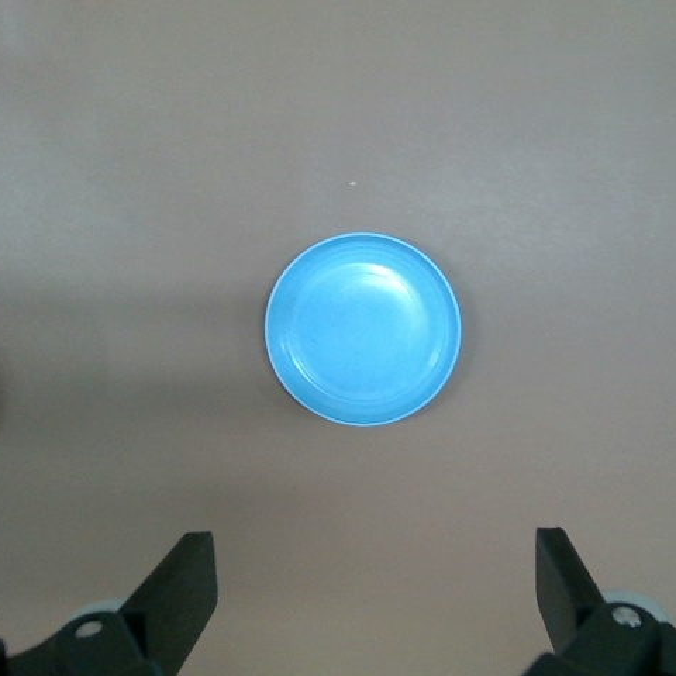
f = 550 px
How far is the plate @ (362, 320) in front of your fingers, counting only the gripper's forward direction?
40.0 cm along the approach axis.

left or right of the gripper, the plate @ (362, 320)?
Pretty sure it's left.

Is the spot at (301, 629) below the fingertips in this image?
Yes.

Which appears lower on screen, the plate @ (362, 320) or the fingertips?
The fingertips are lower in the camera image.

